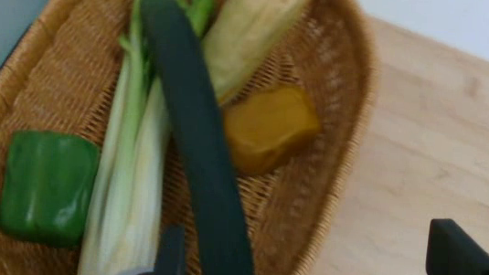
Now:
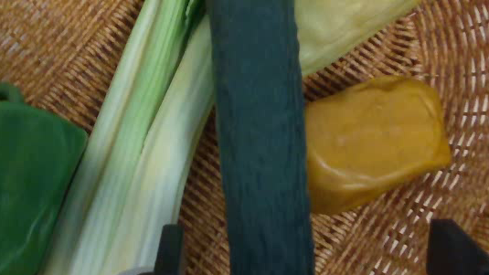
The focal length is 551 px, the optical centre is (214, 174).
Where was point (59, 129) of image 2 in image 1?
[83, 146]
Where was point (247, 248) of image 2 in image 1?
[196, 178]
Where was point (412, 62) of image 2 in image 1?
[295, 79]
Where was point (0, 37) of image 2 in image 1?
[37, 108]
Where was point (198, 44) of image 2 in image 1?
[156, 90]
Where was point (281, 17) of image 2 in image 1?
[195, 60]
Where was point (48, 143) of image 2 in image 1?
[78, 154]
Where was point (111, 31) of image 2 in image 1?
[103, 95]
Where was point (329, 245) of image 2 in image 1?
[264, 198]
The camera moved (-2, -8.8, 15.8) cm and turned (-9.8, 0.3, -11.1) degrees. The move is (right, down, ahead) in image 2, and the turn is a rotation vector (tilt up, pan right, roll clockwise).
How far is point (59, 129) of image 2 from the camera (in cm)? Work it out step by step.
Same point in image 1: (83, 146)
Lens distortion: small
Corrected for the turn = (83, 146) rotated by (9.8, -0.3, 11.1) degrees = (94, 24)
Parallax in y = 24 − 129 = -105 px
Pixels from centre = 24 − 174 = -150 px
Depth = (focal length × move down − pixels from centre × move ahead) / parallax = (551 × (-8.8) − (-150) × 15.8) / (-105) = (-4848.8 − (-2370)) / (-105) = -2478.8 / (-105) = 23.6 cm
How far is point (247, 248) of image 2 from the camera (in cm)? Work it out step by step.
Same point in image 1: (196, 178)
Lens distortion: small
Corrected for the turn = (196, 178) rotated by (9.8, -0.3, 11.1) degrees = (202, 80)
Parallax in y = 80 − 248 = -168 px
Pixels from centre = 80 − 174 = -94 px
Depth = (focal length × move down − pixels from centre × move ahead) / parallax = (551 × (-8.8) − (-94) × 15.8) / (-168) = (-4848.8 − (-1485.2)) / (-168) = -3363.6 / (-168) = 20.0 cm
